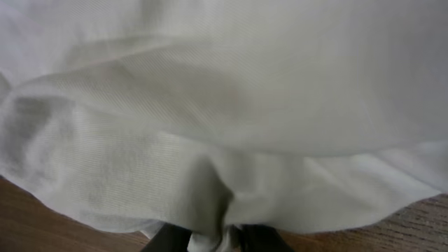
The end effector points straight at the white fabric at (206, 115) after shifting 1 cm left and 4 cm up.
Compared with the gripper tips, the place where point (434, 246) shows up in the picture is lower.
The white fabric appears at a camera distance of 9 cm.
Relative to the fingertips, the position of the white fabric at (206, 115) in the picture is higher.
